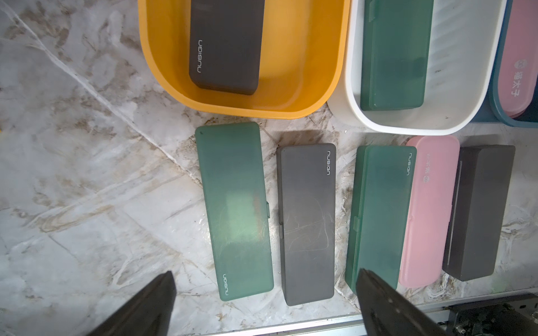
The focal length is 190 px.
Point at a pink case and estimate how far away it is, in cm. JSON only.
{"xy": [438, 149], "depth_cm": 25.2}
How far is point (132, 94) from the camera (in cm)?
19.8
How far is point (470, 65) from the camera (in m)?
0.202
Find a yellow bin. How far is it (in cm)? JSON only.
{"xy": [305, 26], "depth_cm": 21.2}
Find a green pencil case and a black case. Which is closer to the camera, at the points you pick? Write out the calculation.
Green pencil case: pixel (228, 145), depth ≈ 20.1 cm
Black case: pixel (484, 165), depth ≈ 26.2 cm
Comparison: 20.1 < 26.2
Closer: green pencil case
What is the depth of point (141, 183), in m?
0.214
